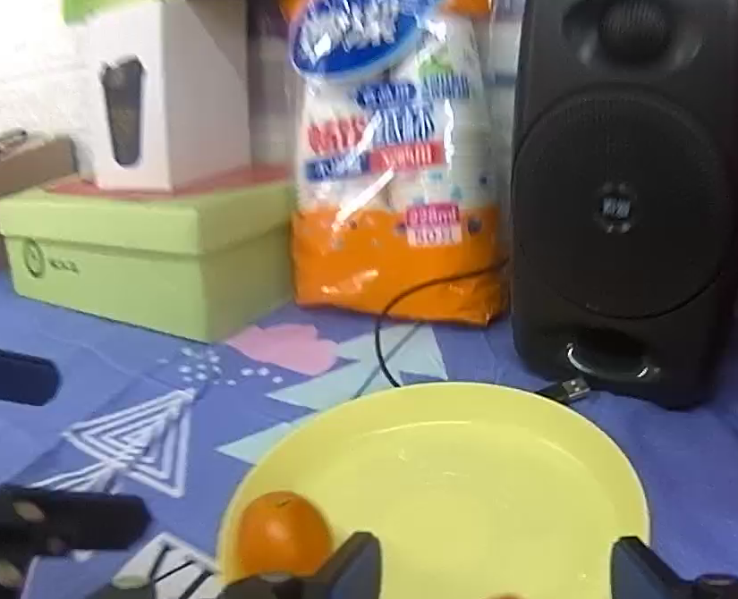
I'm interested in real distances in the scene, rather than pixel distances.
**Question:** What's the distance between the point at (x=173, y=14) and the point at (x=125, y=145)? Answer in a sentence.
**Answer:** I get 4.3 inches.

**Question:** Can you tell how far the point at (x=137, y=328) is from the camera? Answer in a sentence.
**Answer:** It's about 19.3 inches away.

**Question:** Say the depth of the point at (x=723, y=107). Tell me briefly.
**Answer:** Depth: 10.7 inches.

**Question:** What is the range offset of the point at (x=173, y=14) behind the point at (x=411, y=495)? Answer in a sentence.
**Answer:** The gap is 6.0 inches.

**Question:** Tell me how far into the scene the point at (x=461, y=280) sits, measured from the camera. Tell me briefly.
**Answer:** 16.8 inches.

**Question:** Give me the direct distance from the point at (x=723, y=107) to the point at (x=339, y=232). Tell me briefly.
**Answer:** About 10.1 inches.

